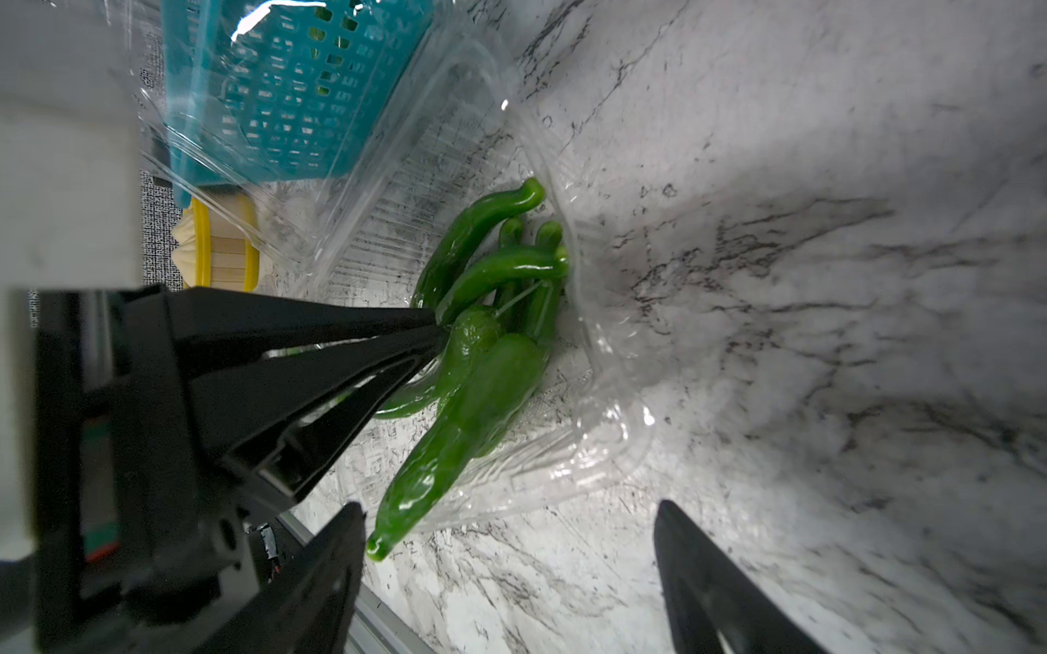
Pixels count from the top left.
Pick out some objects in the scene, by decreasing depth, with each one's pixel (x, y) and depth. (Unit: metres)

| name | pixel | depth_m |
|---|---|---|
| clear plastic container | [464, 137] | 0.207 |
| teal plastic basket | [269, 90] | 0.201 |
| green chili pepper | [452, 254] | 0.179 |
| green chili pepper | [510, 312] | 0.159 |
| green chili pepper | [491, 272] | 0.156 |
| green chili pepper | [539, 322] | 0.154 |
| green chili pepper | [504, 379] | 0.132 |

